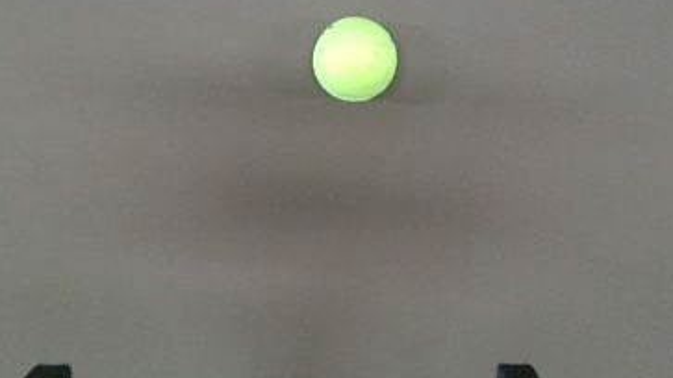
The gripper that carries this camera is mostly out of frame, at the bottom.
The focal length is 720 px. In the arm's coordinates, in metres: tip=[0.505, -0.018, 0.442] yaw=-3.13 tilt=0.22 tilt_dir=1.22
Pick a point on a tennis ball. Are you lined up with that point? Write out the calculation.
Tennis ball: at (355, 62)
Spot straight below the gripper: (358, 36)
Gap right in the picture ≈ -0.003 m
Gap up in the picture ≈ -0.019 m
Picture right, in the arm's axes = (cos(yaw), sin(yaw)) = (cos(-3.13), sin(-3.13)) = (-1.000, -0.012)
Picture up, in the arm's axes = (-sin(yaw), cos(yaw)) = (0.012, -1.000)
Move = gap right * picture right + gap up * picture up = -0.003 * (-1.000, -0.012) + (-0.019) * (0.012, -1.000) = (0.003, 0.019) m
Target = tip + move = (0.505, -0.018) + (0.003, 0.019) = (0.508, 0.001) m
Distance to move = sqrt(0.003^2 + 0.019^2) = 0.019 m
Lined up (within 0.02 m)? 0.019 < 0.02, so yes
